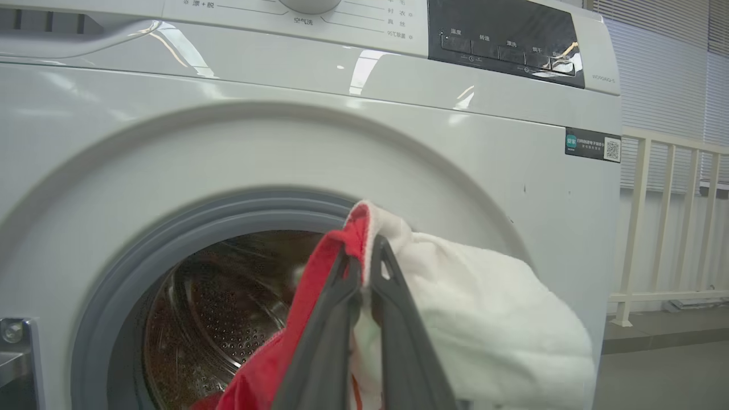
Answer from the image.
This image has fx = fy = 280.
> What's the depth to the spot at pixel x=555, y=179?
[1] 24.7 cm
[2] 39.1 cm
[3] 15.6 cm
[1]
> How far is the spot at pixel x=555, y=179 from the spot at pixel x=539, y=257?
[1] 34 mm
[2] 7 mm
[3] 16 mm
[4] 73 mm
[4]
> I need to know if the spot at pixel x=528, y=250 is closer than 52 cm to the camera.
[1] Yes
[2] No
[1]
